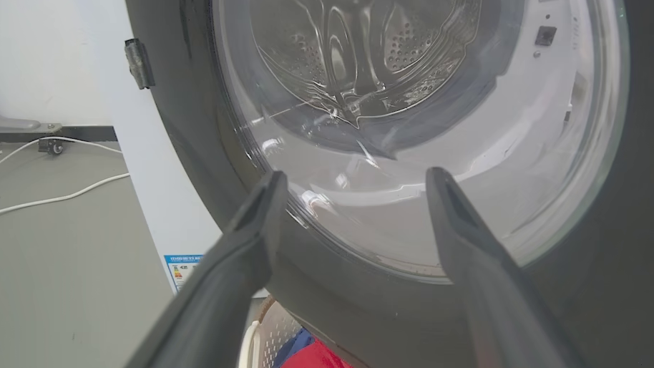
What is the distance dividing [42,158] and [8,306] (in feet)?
1.711

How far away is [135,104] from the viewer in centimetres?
40.8

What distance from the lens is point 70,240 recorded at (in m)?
0.805

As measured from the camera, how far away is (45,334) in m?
0.634

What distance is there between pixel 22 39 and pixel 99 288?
679 mm

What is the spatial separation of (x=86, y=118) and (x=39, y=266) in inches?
19.43

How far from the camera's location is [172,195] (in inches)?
19.32

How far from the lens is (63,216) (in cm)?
86.8

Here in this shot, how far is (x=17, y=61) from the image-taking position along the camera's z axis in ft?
3.136

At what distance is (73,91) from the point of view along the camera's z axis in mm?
1018

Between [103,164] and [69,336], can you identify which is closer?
[69,336]

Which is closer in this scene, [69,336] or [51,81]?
[69,336]

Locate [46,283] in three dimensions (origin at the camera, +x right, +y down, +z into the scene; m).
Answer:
(-0.518, 0.183, 0.719)

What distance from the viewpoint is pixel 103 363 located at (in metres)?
0.594

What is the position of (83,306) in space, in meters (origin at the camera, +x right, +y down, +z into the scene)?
(-0.423, 0.213, 0.675)

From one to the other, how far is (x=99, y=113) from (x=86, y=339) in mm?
677

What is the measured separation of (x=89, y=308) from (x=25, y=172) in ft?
1.844

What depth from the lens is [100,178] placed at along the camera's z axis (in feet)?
3.211

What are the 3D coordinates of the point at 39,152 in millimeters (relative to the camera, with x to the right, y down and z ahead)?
(-809, -90, 1073)

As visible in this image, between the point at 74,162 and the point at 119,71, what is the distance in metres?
0.809
